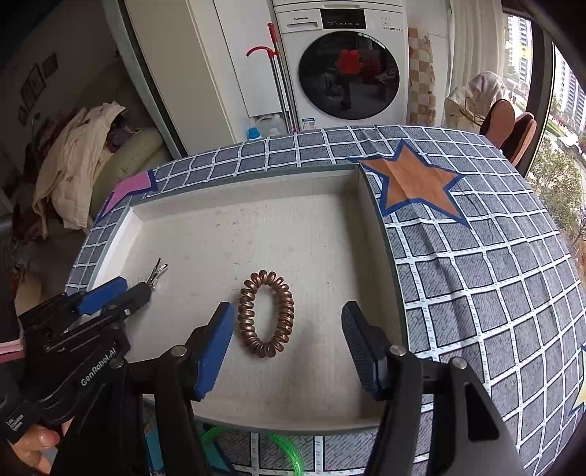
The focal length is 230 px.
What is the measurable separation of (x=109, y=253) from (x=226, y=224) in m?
0.158

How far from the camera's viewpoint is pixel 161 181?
1.076 ft

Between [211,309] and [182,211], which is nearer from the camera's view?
[211,309]

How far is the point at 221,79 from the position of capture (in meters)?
0.720

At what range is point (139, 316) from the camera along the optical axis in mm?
182

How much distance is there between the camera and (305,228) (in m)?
0.207

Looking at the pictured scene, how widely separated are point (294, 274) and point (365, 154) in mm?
192

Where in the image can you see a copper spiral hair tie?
(266, 314)

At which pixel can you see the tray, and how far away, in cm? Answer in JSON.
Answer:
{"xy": [363, 183], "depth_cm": 19.0}

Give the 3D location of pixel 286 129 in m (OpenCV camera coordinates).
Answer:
(-0.002, -0.653, 1.097)

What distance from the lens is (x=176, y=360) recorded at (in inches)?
2.66

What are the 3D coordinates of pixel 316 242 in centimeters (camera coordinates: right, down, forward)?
(2.6, -0.6, 19.5)

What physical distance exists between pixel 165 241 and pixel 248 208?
4.13 inches

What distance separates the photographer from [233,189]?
22.9 cm

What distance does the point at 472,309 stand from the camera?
12.9cm

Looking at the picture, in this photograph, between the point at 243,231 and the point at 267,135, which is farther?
the point at 267,135

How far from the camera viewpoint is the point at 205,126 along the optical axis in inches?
33.15

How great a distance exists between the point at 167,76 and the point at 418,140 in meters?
0.943

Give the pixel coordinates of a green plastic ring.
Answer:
[286,450]

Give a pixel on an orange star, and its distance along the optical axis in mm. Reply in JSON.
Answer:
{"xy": [414, 183], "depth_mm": 220}

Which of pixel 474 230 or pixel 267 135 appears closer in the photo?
pixel 474 230
